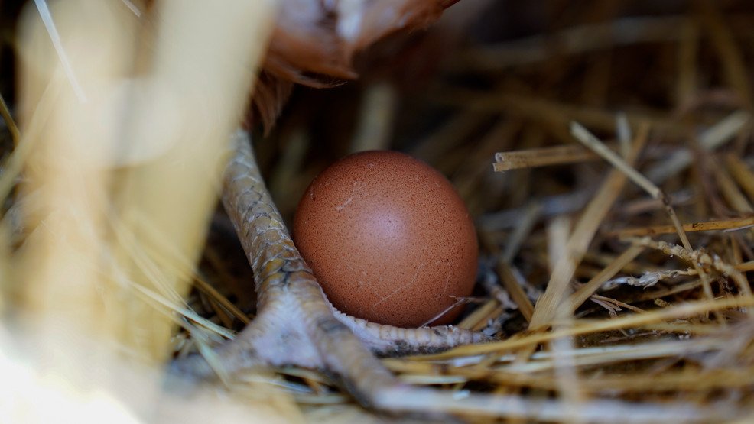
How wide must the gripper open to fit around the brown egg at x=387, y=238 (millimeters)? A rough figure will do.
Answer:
47
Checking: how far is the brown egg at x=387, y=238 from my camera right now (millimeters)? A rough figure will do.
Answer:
231
